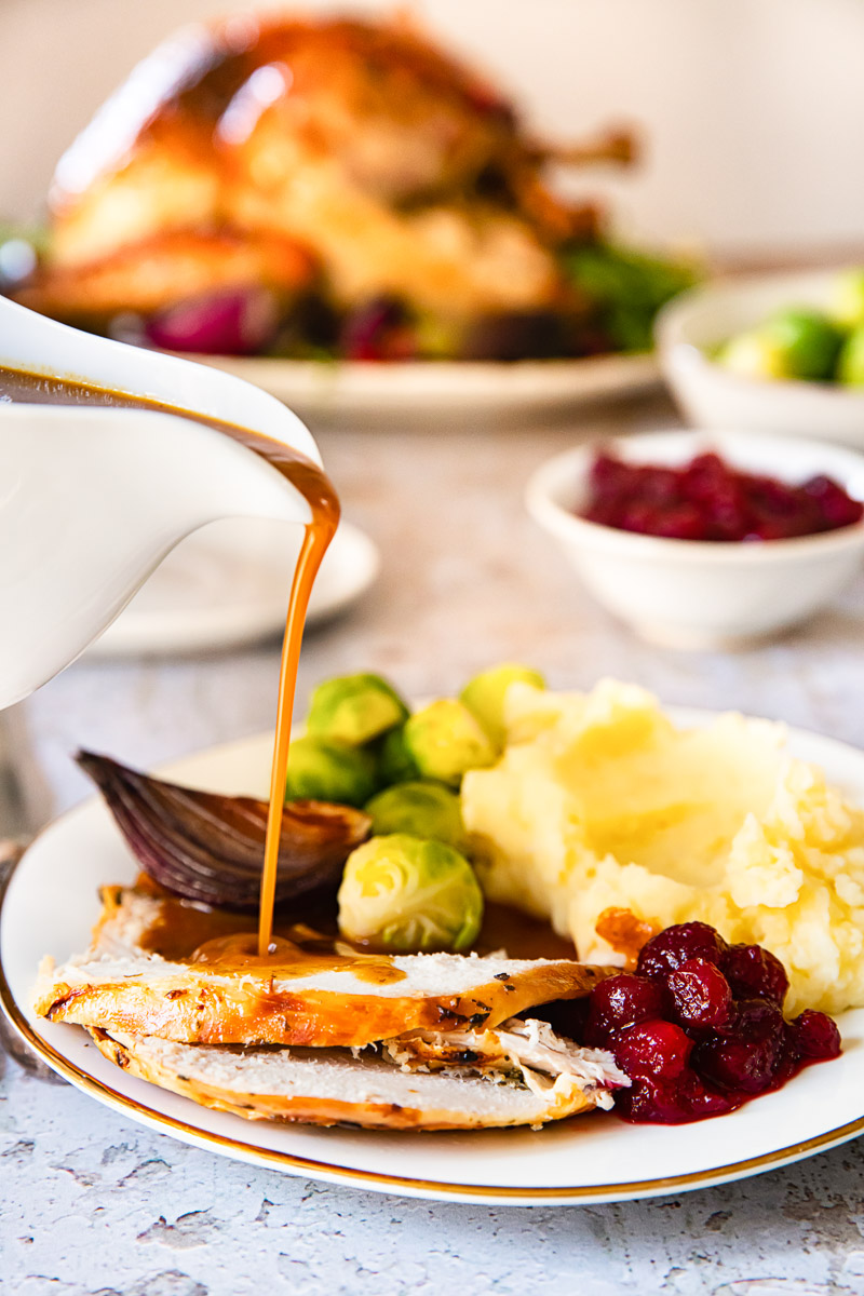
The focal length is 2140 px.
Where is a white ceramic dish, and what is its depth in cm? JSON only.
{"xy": [442, 387], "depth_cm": 103.4}
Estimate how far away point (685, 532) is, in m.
0.764
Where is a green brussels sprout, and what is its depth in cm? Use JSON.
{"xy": [409, 895], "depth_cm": 54.3}
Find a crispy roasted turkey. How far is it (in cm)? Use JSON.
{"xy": [316, 187], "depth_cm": 108.4}
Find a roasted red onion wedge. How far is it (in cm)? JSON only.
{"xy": [225, 837], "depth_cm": 57.4}
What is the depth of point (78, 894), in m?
0.565
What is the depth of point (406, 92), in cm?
112.1
